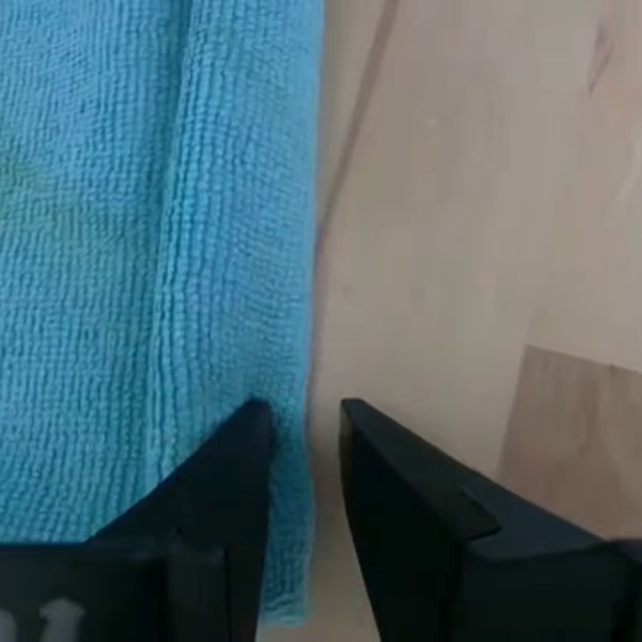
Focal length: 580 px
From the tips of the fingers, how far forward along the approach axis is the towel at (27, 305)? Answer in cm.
about 1.4 cm
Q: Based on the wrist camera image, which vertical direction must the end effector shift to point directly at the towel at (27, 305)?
up
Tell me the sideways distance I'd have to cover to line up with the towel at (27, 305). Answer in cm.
5.4 cm to the left
